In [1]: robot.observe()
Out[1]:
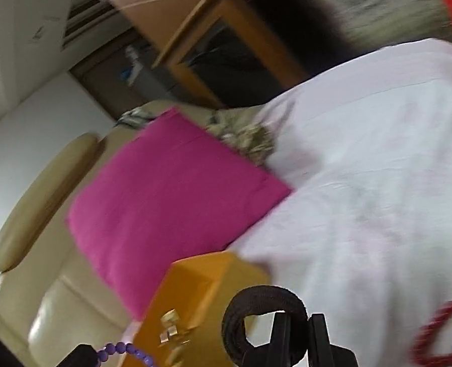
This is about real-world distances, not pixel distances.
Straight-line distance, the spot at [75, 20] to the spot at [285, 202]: 409 centimeters.
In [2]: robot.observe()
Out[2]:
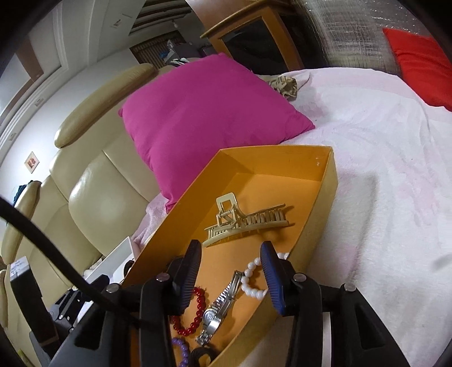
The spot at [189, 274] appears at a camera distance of 9 centimeters.
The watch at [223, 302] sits 17 centimeters from the camera.
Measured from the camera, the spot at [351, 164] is 21 centimeters away.
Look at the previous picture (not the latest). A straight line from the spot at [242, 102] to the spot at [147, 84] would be 358 centimeters long.
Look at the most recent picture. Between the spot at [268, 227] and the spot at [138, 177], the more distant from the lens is the spot at [138, 177].
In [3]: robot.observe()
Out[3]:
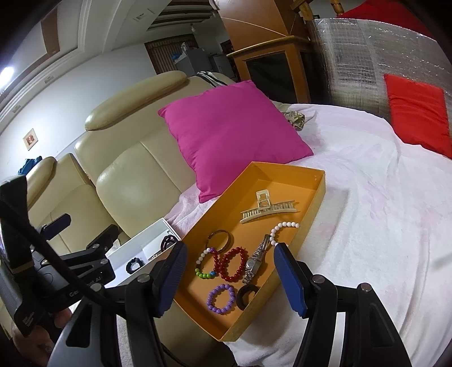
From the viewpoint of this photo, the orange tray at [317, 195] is 29 centimeters away.
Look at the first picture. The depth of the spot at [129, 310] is 52 centimeters.
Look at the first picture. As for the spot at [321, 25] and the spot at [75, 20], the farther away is the spot at [75, 20].
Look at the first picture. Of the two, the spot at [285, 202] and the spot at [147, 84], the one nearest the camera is the spot at [285, 202].
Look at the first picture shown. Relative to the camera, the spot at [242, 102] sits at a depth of 103 centimeters.
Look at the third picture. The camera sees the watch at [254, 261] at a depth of 29 centimeters.
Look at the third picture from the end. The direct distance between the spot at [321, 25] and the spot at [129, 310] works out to 94 centimeters.
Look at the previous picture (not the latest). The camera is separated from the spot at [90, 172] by 38 centimeters.
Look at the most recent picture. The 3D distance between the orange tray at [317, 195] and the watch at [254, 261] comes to 16 centimeters.
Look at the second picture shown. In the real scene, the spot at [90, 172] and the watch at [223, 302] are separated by 49 centimeters, point to point.
